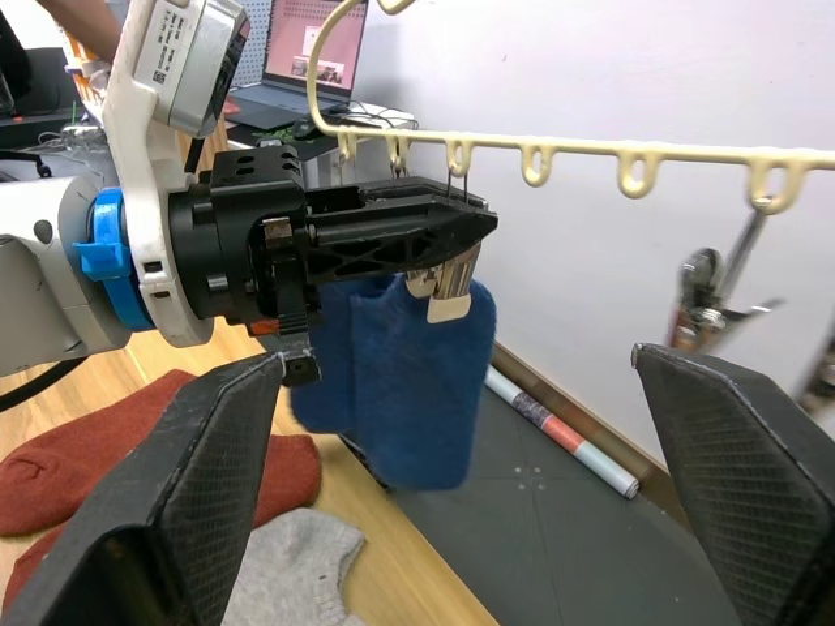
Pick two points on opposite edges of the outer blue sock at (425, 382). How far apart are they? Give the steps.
Physical size ≈ 7.1 cm
Edges: (355, 382), (482, 382)
Size in the image = 482 - 355 = 127 px
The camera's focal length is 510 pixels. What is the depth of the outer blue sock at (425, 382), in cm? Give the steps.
Distance = focal length * physical size / size in the image = 510 * 7.1 / 127 = 28.5 cm
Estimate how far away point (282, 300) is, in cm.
16.3
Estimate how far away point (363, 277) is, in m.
0.18
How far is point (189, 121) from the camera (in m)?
0.15
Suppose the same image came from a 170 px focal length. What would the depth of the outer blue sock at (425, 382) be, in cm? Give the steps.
Distance = focal length * physical size / size in the image = 170 * 7.1 / 127 = 9.5 cm
